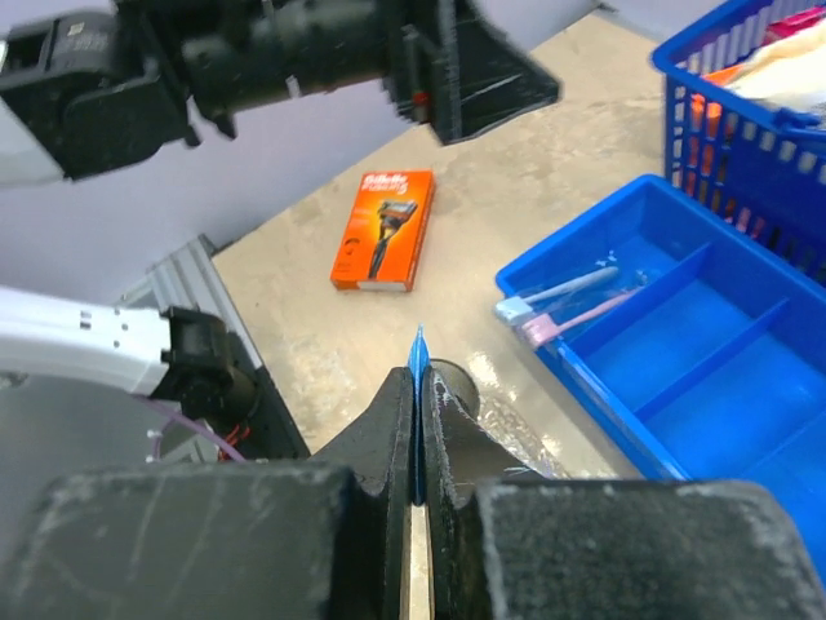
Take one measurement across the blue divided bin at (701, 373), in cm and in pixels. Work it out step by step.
Physical size ≈ 21.1 cm
Edges: (635, 463), (775, 257)
Size in the image = √((775 - 635)² + (463 - 257)²) = 249 px
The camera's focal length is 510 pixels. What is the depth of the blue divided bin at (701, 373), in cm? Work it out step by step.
Depth = focal length × physical size / size in the image = 510 × 21.1 / 249 = 43.2 cm
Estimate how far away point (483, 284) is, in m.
0.59
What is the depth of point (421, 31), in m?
0.27
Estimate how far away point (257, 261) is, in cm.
69.5
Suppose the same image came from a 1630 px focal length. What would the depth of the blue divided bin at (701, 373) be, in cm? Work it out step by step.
Depth = focal length × physical size / size in the image = 1630 × 21.1 / 249 = 138.1 cm
